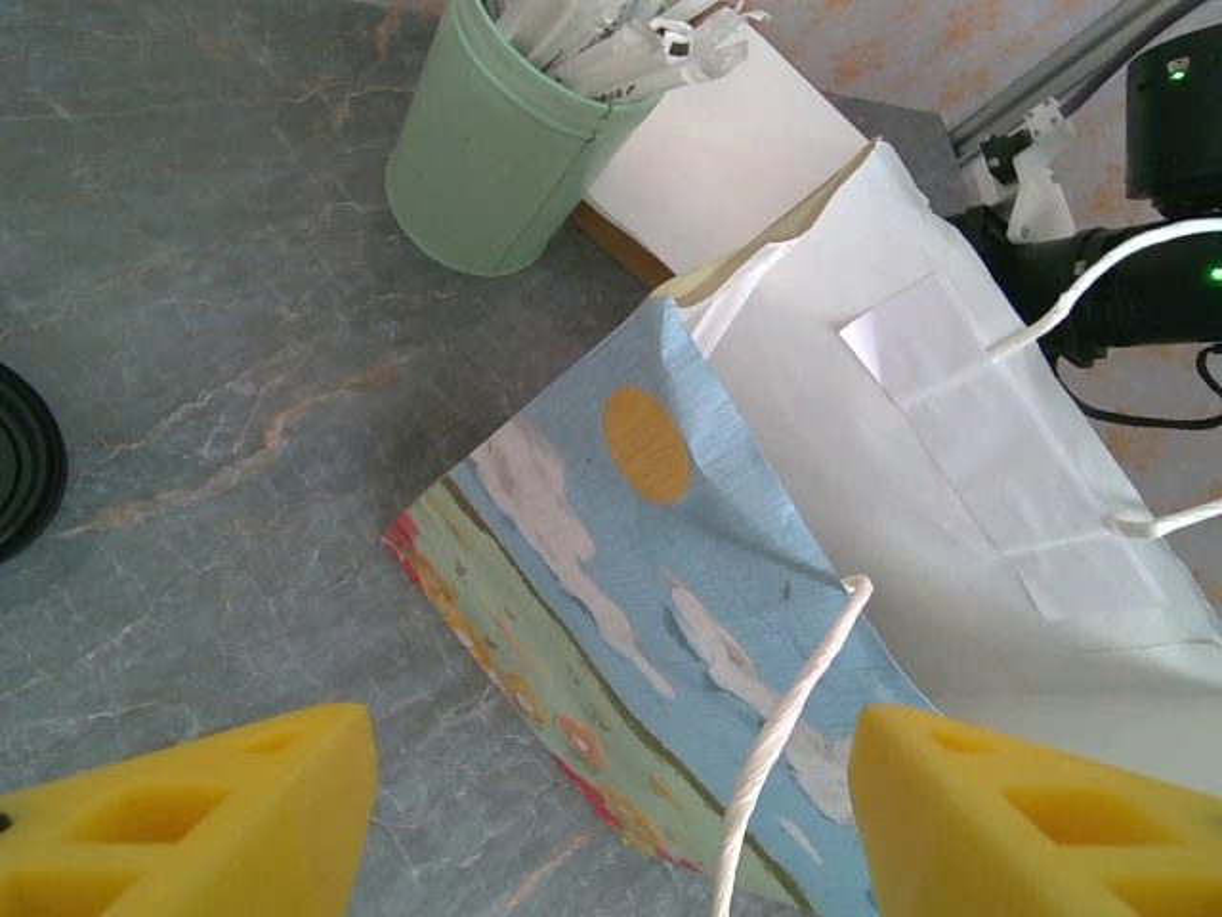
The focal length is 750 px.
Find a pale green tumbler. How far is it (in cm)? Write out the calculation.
Position in the image: (499, 153)
Opposite edges: (412, 103), (577, 200)
Apparent size = sqrt((577 - 412)^2 + (200 - 103)^2) = 191 px
True size ≈ 9.6 cm
Distance from the camera = focal length * true size / apparent size = 750 * 9.6 / 191 = 37.7 cm
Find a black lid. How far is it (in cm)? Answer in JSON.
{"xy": [31, 444], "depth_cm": 28.5}
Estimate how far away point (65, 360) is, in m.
0.34
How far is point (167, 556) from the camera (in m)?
0.34
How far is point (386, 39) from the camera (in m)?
0.47
